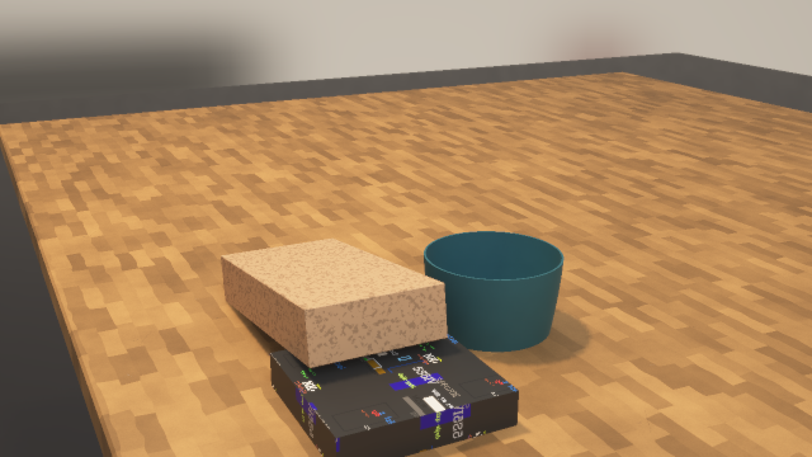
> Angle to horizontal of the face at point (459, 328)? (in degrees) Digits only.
82
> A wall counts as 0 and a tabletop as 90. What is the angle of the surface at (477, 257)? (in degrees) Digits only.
6
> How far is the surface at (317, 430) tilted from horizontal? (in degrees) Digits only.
90
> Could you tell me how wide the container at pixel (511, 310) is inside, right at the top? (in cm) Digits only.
9.3
